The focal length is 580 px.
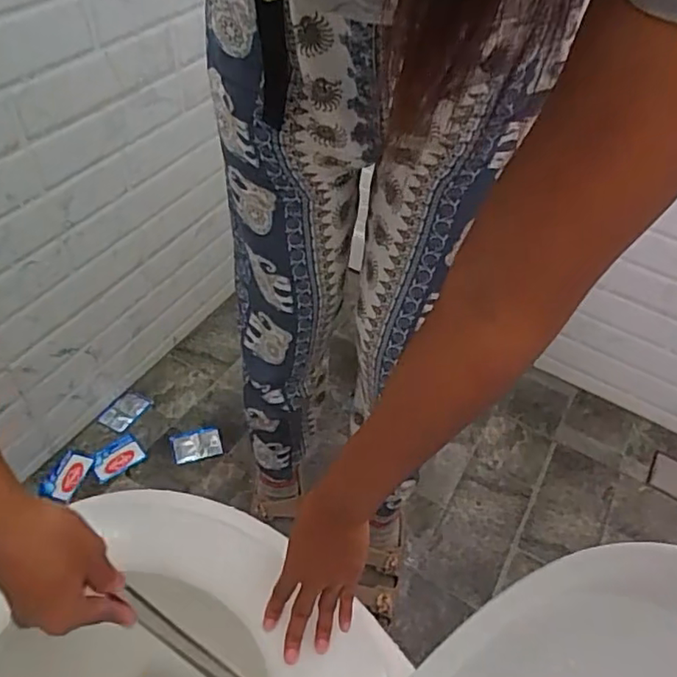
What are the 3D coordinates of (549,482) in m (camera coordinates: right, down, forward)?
(0.406, 0.277, 1.117)

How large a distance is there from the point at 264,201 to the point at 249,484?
0.647 metres

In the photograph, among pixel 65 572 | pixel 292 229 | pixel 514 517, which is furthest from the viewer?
pixel 514 517

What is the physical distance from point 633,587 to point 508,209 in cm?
19.6

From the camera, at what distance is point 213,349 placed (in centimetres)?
127.4

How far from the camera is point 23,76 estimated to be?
71.1 centimetres

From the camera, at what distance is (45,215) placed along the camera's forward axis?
81.7 cm

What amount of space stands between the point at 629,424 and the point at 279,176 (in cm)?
101.4

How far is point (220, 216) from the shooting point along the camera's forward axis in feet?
3.802

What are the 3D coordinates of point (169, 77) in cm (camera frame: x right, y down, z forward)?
(-26.5, -40.9, 91.0)

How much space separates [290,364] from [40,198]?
0.426 m

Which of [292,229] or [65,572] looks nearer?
[65,572]

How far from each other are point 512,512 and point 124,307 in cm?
80.0

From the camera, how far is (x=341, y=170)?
21.91 inches

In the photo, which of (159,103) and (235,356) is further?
(235,356)

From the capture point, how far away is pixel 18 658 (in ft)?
1.971

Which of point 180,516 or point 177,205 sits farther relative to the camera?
point 177,205

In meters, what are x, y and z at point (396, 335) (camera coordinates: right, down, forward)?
(0.061, -0.003, 0.611)

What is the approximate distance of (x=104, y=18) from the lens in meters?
0.765

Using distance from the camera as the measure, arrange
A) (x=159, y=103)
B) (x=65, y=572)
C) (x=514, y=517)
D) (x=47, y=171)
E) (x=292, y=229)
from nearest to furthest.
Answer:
(x=65, y=572) → (x=292, y=229) → (x=47, y=171) → (x=159, y=103) → (x=514, y=517)

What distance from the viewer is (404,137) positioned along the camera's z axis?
1.692 feet

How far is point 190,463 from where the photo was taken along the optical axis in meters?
1.072

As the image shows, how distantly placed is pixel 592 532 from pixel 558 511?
67 millimetres
